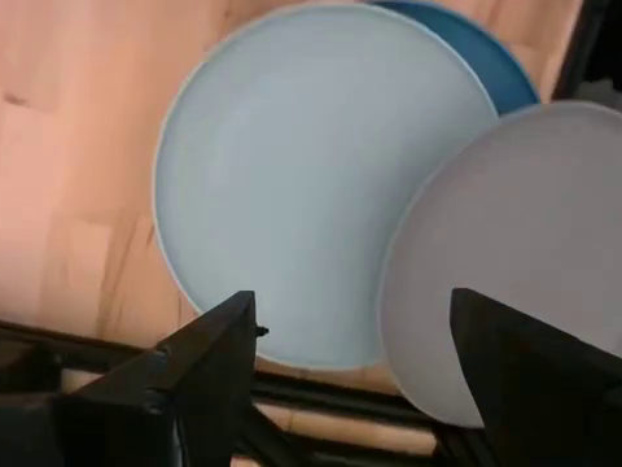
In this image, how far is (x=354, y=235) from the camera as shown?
13.47 inches

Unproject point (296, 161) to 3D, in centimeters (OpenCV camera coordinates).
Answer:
(-1.1, -5.5, 32.6)

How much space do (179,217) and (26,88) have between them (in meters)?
0.142

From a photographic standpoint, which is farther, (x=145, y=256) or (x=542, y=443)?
(x=145, y=256)

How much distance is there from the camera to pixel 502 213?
328mm

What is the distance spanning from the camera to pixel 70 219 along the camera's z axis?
0.323 m

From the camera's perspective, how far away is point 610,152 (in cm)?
31.0

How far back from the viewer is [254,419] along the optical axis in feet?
0.938

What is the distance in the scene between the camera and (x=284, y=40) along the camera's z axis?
30.0 cm

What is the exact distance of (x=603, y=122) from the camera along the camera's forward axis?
0.298 metres

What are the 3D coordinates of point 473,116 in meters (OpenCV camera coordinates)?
(0.128, -0.092, 0.328)

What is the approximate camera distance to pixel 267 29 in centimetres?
29.2

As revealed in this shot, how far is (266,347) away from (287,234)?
3.69 inches

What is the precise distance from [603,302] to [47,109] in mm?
476

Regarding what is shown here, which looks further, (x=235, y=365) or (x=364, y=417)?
(x=364, y=417)

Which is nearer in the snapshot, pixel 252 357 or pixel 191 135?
pixel 252 357

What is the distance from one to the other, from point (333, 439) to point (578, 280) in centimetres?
25.4
